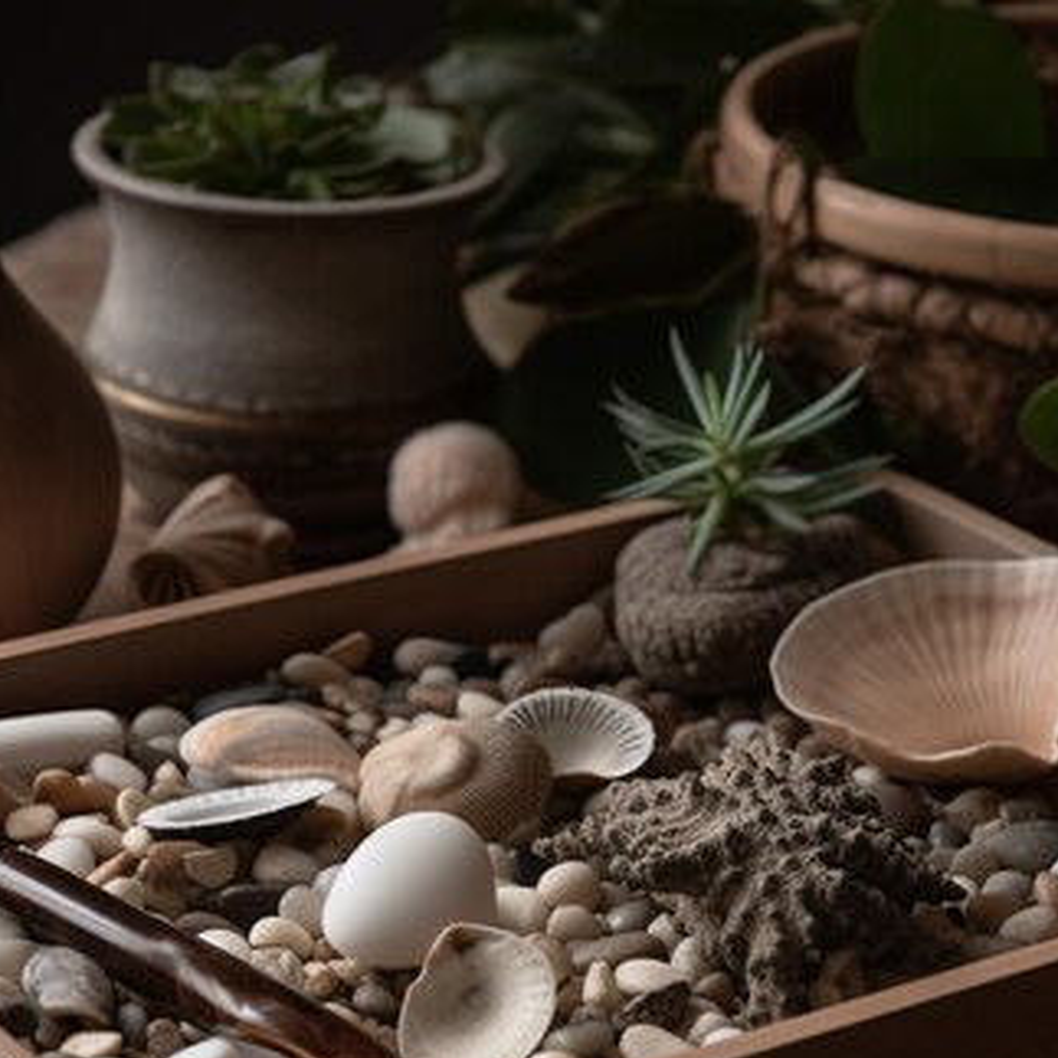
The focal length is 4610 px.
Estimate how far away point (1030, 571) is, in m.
1.308
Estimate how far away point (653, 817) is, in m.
1.161
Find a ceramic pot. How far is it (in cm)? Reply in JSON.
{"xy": [1043, 299], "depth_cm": 137.3}
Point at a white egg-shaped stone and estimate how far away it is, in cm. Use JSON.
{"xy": [407, 889], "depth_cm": 113.6}
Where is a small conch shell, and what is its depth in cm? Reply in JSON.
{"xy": [460, 777], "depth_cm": 121.3}
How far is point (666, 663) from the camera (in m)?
1.303
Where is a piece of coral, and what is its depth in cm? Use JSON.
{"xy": [764, 866], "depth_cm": 112.7}
